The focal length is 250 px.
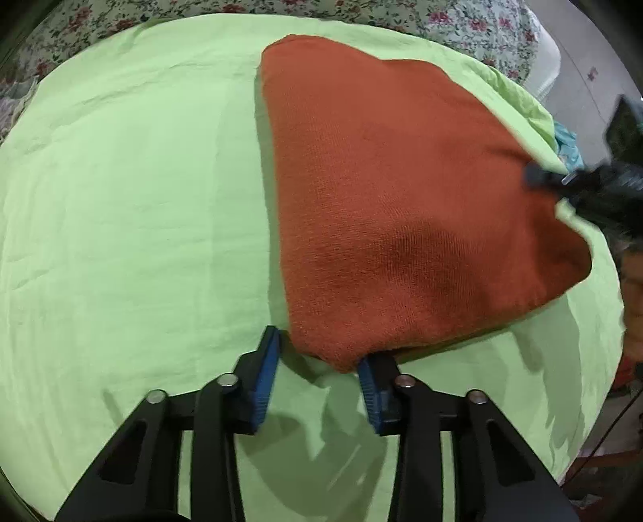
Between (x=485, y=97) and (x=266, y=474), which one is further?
(x=485, y=97)

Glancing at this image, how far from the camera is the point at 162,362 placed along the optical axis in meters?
0.097

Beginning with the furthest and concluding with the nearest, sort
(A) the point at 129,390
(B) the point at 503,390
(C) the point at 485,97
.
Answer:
(C) the point at 485,97 → (B) the point at 503,390 → (A) the point at 129,390

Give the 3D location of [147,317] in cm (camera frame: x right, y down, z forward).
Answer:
(-8.6, 2.4, 10.0)

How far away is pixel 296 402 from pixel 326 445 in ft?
0.092

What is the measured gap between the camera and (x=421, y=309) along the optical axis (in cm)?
10.3

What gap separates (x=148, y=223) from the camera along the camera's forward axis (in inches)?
4.43

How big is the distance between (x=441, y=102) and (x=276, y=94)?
16.7 cm

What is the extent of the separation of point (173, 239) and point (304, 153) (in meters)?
0.081

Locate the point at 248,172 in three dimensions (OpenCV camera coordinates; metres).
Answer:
(-0.043, -0.059, 0.138)

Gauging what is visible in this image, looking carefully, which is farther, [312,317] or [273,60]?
[273,60]

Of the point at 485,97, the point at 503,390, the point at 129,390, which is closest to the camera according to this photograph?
the point at 129,390

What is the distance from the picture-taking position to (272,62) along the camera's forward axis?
15.1 centimetres

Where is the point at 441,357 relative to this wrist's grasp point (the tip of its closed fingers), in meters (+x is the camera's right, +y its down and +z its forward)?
(0.074, 0.019, 0.000)

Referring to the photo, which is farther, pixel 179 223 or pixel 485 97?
pixel 485 97

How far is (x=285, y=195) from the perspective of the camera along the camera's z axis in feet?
0.384

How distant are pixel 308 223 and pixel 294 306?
35 millimetres

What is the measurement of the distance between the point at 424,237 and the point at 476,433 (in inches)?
3.16

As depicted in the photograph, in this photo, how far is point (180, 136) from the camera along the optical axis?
5.28 inches

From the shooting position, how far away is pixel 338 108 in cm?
12.8

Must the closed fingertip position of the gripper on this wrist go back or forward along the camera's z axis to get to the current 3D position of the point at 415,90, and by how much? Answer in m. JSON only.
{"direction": "forward", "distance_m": 0.049}

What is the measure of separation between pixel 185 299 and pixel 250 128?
0.404ft

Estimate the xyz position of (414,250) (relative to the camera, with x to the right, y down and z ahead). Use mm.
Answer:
(41, -8, 101)

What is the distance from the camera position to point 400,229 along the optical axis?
3.92 inches

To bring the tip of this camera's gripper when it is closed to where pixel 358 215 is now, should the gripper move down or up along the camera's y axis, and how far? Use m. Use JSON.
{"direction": "up", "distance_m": 0.057}

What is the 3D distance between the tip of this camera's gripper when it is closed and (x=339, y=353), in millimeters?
40

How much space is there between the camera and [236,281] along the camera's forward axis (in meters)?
0.118
